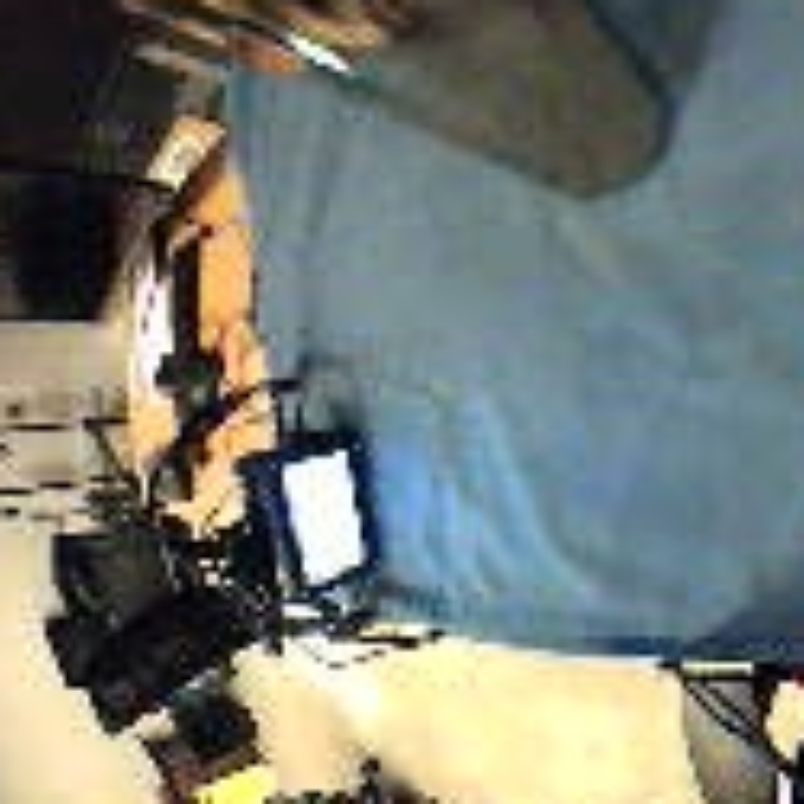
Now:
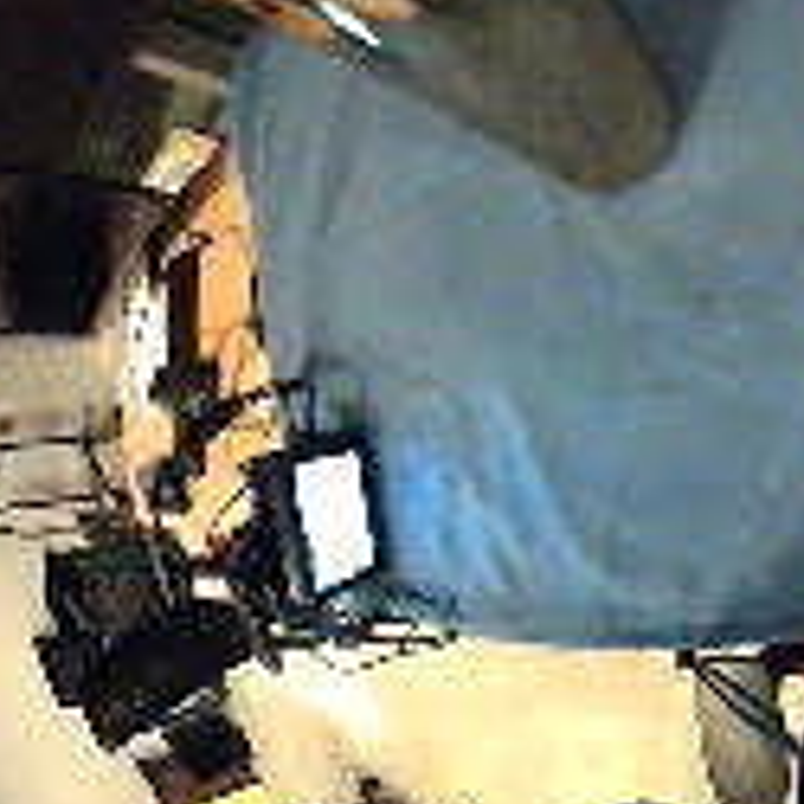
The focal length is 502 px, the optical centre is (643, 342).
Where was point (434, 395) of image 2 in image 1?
[422, 399]
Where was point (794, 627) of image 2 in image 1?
[781, 644]
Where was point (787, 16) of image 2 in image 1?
[786, 11]
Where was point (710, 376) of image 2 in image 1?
[699, 389]
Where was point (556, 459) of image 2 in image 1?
[543, 468]
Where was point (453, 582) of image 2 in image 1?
[440, 584]
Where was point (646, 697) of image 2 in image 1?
[643, 693]
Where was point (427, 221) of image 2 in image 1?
[417, 222]
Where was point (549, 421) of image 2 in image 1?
[537, 429]
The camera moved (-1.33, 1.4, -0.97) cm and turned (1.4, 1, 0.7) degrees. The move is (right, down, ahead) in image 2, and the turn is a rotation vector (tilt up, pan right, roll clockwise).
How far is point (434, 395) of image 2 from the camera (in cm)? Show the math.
In image 1: (422, 399)
Lens distortion: too large to triangulate
Depth by eye: about 38.9 cm
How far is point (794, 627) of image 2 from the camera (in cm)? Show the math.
In image 1: (781, 644)
Lens distortion: too large to triangulate
Depth by eye: about 28.6 cm
